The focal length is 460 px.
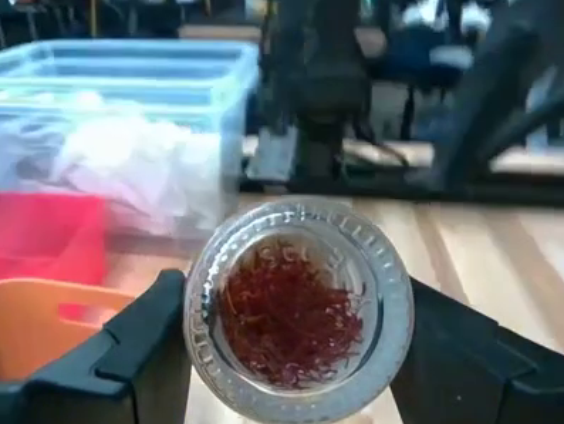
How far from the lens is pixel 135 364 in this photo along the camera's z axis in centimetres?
6.0

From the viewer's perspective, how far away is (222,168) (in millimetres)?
420

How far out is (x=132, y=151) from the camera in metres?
0.39

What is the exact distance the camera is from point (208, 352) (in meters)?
0.08

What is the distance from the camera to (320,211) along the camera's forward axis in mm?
87

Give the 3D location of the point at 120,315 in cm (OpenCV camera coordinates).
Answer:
(-2.8, 1.8, 7.6)

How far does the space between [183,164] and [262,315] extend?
1.076 ft

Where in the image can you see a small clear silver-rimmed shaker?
(300, 306)

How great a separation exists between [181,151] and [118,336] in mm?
335

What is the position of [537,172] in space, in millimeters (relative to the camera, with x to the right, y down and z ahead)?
(312, -48, 593)

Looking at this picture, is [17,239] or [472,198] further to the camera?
[472,198]

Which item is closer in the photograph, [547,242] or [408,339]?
[408,339]

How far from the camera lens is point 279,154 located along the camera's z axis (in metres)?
0.60

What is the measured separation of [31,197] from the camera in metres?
0.39

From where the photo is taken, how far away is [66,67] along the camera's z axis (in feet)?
1.64

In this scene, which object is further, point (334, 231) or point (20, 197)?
point (20, 197)

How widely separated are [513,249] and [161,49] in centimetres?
42.5

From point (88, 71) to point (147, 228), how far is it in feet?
0.69
